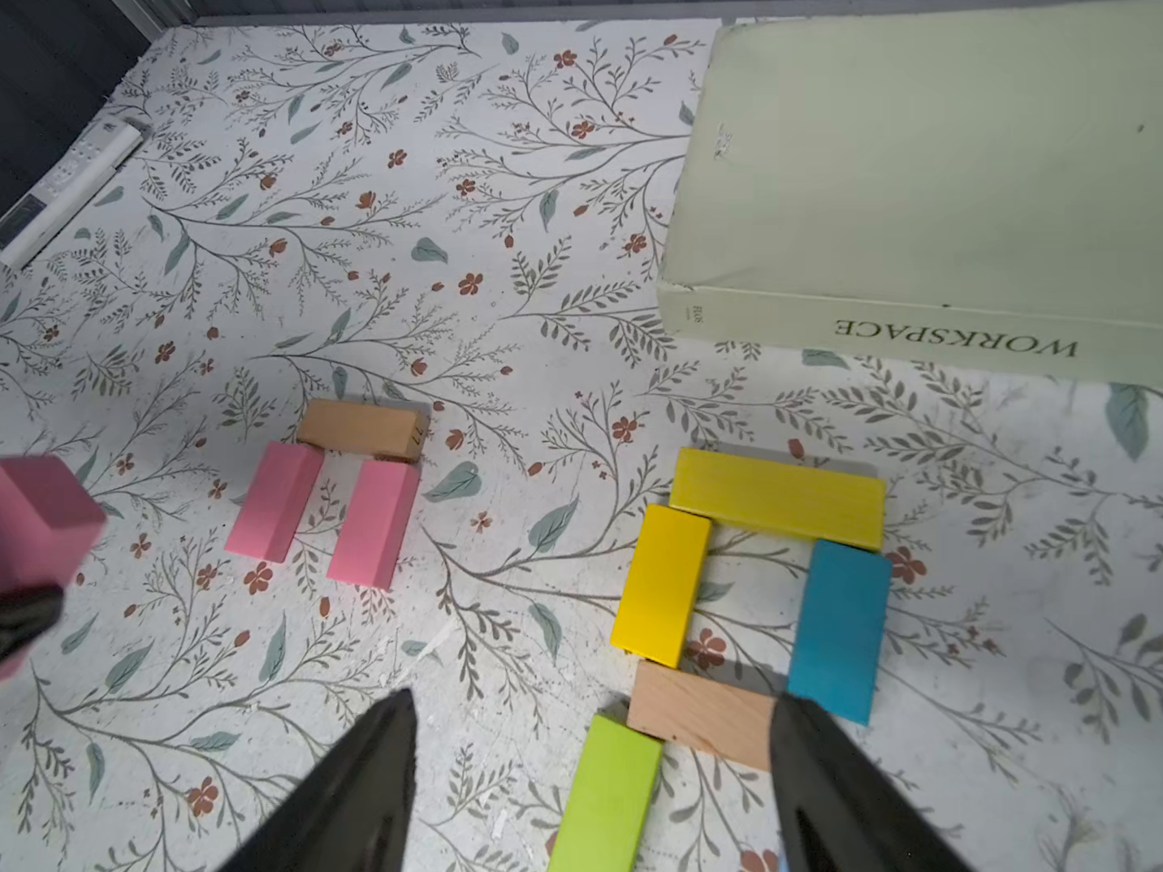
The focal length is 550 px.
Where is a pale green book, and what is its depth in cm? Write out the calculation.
Location: (1026, 175)
Edges: (1029, 6), (1029, 374)
Size in pixels = 374 − 6 = 368 px
Real size ≈ 17.8 cm
Distance = focal length × real size / size in pixels = 550 × 17.8 / 368 = 26.6 cm
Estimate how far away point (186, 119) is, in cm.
51.3
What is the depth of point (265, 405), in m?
0.353
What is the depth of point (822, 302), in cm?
24.9
